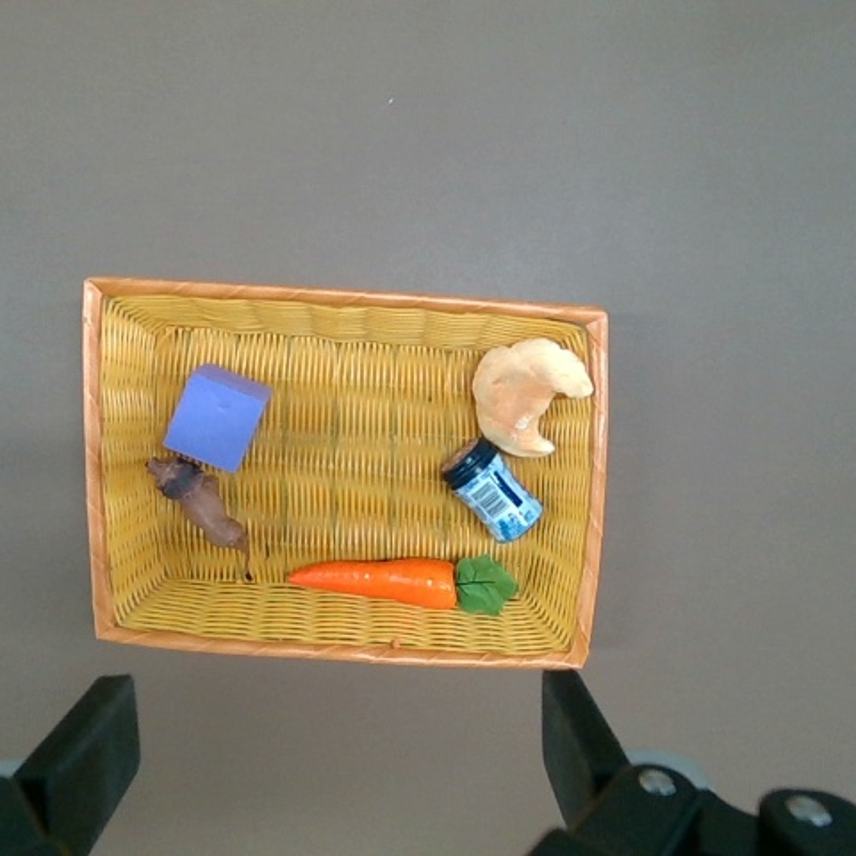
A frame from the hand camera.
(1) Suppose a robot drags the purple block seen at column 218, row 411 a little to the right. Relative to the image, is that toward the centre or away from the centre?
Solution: toward the centre
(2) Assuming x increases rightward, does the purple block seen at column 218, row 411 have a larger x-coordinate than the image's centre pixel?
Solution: no
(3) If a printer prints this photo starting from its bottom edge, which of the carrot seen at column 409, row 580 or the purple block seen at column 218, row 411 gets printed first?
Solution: the carrot
